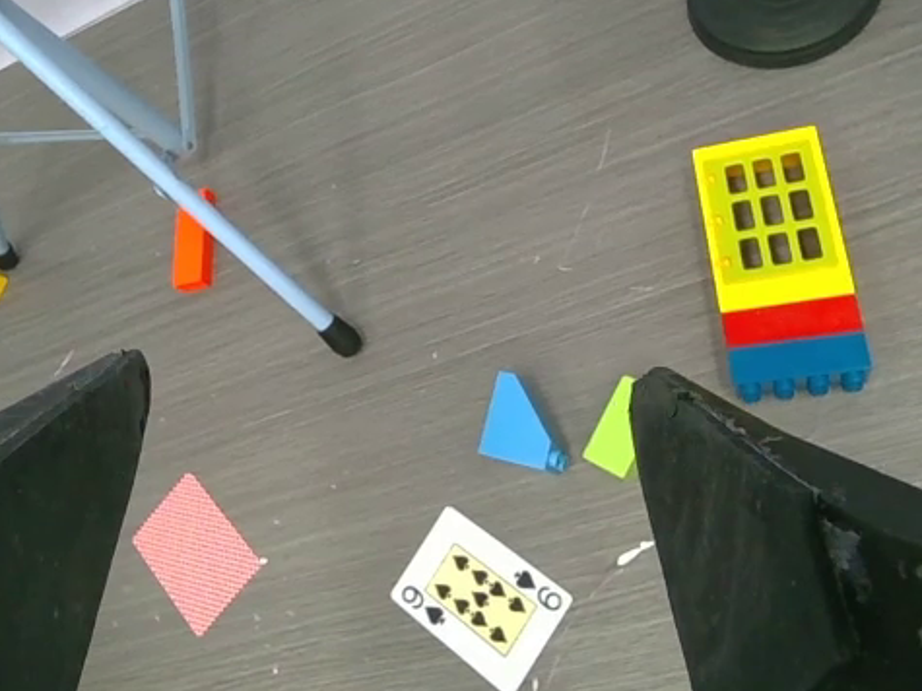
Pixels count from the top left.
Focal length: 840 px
What is the distance that the fingertips are from the leg at (x=342, y=336) (cm)? About 39.0 centimetres.
does the face-up card fall within 26 centimetres of gripper tips
Answer yes or no. No.
